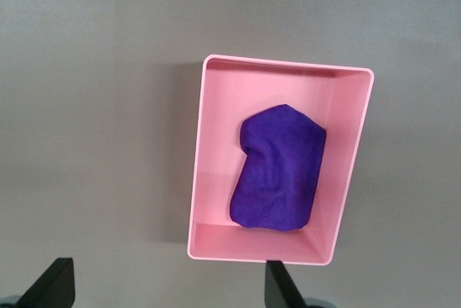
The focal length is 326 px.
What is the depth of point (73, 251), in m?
0.64
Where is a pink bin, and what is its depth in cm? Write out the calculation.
Position in the image: (210, 156)
Edges: (195, 156), (352, 170)
Span in the image = sqrt((352 - 195)^2 + (170 - 156)^2) = 158 px
Actual span ≈ 25.8 cm
Depth = focal length * actual span / span in the image = 326 * 25.8 / 158 = 53.2 cm
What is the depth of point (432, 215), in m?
0.63
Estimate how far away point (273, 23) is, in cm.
52.5
